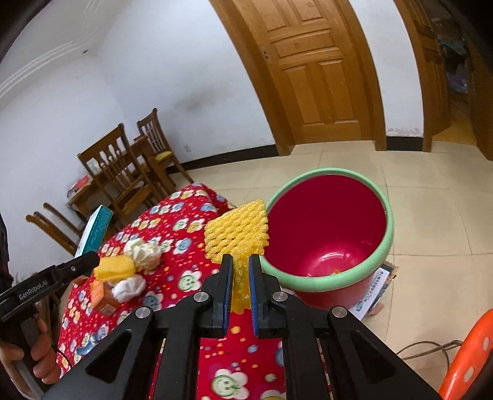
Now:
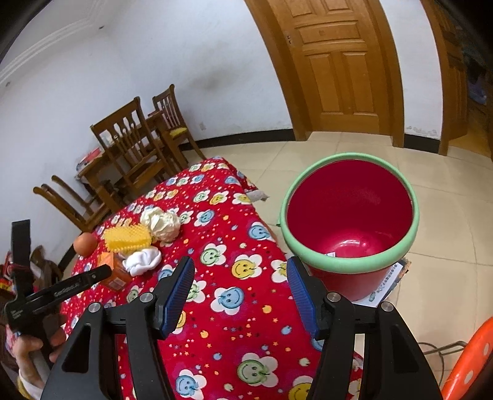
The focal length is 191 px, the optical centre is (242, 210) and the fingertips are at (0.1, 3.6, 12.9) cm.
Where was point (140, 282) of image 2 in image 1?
[128, 307]
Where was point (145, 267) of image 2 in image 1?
[131, 294]
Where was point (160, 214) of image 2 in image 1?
[141, 244]
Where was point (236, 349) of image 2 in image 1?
[210, 366]
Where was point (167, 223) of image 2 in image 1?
[148, 253]
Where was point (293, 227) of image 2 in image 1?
[270, 251]
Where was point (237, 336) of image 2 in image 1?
[210, 354]
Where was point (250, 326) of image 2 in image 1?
[222, 345]
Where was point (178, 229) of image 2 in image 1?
[159, 258]
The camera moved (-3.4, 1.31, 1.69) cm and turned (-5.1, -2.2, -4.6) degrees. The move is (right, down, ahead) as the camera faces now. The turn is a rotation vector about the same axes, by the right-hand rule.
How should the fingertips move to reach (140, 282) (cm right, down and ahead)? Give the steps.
Same point in image 1: (128, 307)
Lens distortion: too large to triangulate
Depth by eye ≈ 26.1 cm
Right of the camera ≈ -16.5 cm
Down from the camera ≈ 11.5 cm
From the fingertips = (right, down, depth) - fingertips = (-16.5, 11.5, 26.1) - (0.1, 3.6, 12.9) = (-16.6, 7.9, 13.2) cm
Between the fingers? no
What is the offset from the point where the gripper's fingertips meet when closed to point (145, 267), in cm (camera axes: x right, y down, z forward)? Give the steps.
Same point in image 1: (131, 294)
Lens distortion: too large to triangulate
Depth by eye ≈ 24.0 cm
Right of the camera ≈ -13.9 cm
Down from the camera ≈ 8.2 cm
From the fingertips = (right, down, depth) - fingertips = (-13.9, 8.2, 24.0) - (0.1, 3.6, 12.9) = (-14.0, 4.6, 11.1) cm
Between the fingers? no
